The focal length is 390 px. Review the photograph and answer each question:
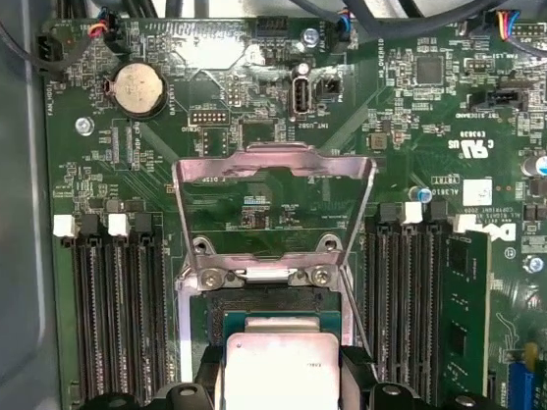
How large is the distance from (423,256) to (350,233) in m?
0.034

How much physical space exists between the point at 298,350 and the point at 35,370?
10.5 cm

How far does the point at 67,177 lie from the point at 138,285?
0.055 m

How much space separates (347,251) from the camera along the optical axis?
0.168 m

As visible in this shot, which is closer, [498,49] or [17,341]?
[17,341]

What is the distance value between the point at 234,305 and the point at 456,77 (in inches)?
5.37

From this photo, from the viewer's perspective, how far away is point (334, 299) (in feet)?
0.557

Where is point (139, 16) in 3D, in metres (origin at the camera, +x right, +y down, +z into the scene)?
(-0.059, -0.083, 0.169)

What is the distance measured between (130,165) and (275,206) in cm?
6.4

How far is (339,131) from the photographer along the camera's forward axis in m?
0.170

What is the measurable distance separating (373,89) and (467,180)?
2.29 inches

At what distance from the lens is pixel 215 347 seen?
14.9 centimetres

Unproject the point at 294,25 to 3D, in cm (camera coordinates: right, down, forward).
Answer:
(0.9, -7.6, 16.6)

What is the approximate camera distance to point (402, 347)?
6.85 inches

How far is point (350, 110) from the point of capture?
6.68 inches

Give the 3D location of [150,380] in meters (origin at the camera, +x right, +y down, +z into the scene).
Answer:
(-0.054, 0.077, 0.166)

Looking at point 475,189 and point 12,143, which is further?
point 475,189

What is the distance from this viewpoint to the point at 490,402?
0.105m

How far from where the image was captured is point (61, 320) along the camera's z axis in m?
0.162

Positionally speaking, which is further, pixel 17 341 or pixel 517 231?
pixel 517 231

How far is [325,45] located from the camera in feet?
0.549
